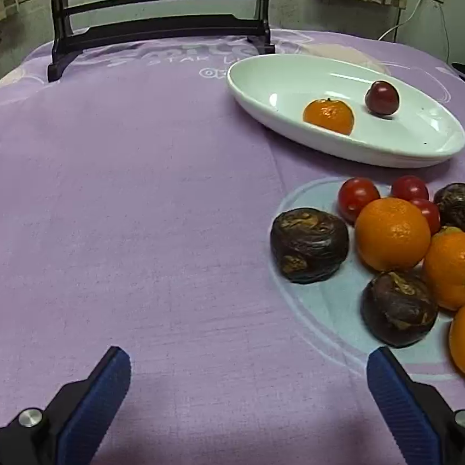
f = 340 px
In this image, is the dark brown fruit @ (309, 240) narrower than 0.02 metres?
No
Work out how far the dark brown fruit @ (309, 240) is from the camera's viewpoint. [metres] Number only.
0.173
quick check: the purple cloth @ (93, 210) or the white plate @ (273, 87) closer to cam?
purple cloth
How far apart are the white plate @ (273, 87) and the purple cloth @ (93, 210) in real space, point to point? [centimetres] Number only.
25.3
